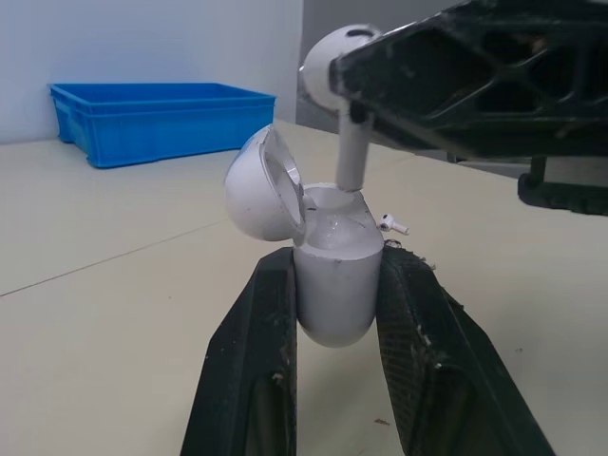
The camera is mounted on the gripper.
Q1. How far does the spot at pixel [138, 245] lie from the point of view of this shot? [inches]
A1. Depth: 12.5 inches.

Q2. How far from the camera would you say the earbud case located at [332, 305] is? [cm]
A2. 8.3 centimeters.

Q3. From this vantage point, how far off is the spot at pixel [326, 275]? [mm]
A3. It's 81 millimeters away.

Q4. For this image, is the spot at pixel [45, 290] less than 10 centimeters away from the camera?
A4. No.

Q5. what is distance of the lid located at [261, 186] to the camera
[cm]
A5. About 7.3 centimeters from the camera.

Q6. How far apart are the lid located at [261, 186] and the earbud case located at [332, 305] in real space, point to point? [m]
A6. About 0.031 meters apart.

